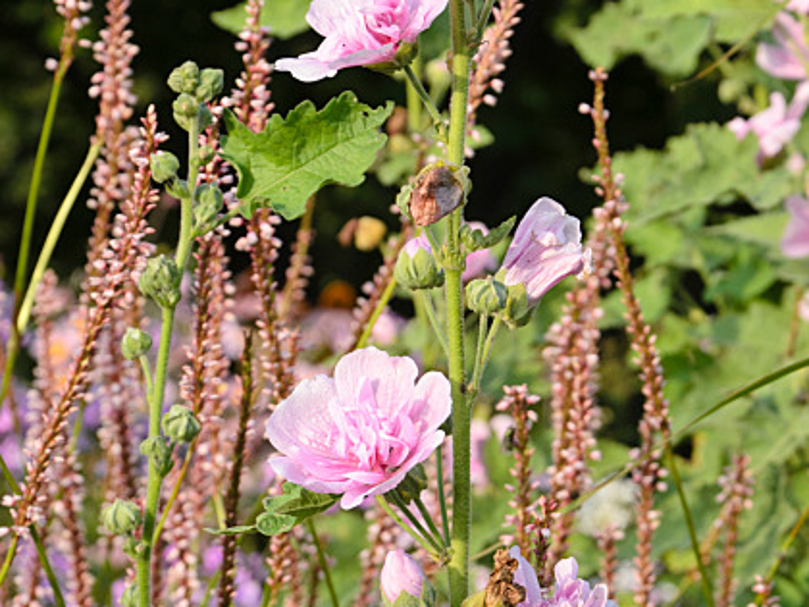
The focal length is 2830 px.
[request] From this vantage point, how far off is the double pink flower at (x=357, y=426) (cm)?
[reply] 95.3
